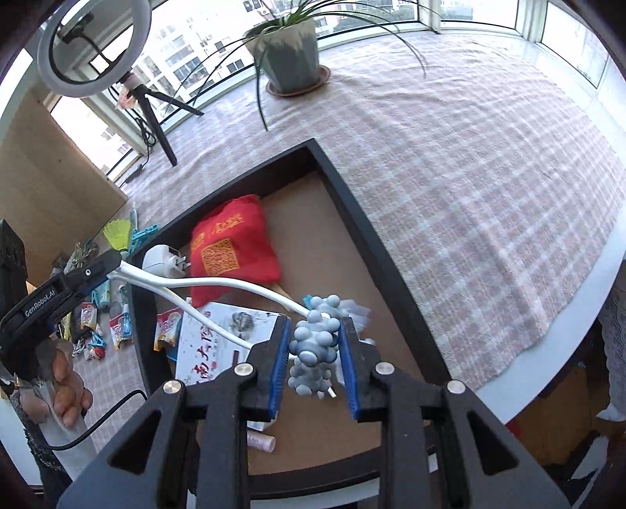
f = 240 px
* **camera range to the spot at pixel (x=340, y=227):** 270 mm.
* **the spot at pixel (x=297, y=205) depth (from camera):** 291 mm.
* **point-to-point distance the spot at pixel (x=371, y=351)–the spot at pixel (x=297, y=205):** 230 mm.
